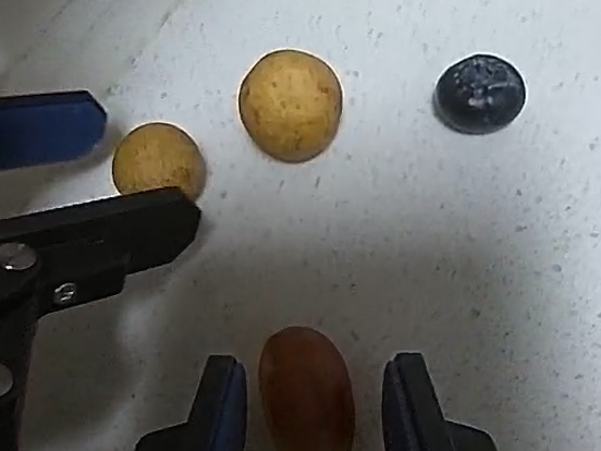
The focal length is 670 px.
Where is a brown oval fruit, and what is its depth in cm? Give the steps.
Location: (306, 385)
Opposite edges: (264, 408), (352, 392)
Span in the image = √((352 - 264)² + (408 - 392)²) = 89 px
Actual span ≈ 1.7 cm
Distance from the camera = focal length × actual span / span in the image = 670 × 1.7 / 89 = 12.8 cm
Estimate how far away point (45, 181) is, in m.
0.181
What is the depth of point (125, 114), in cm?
19.2
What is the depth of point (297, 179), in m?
0.166
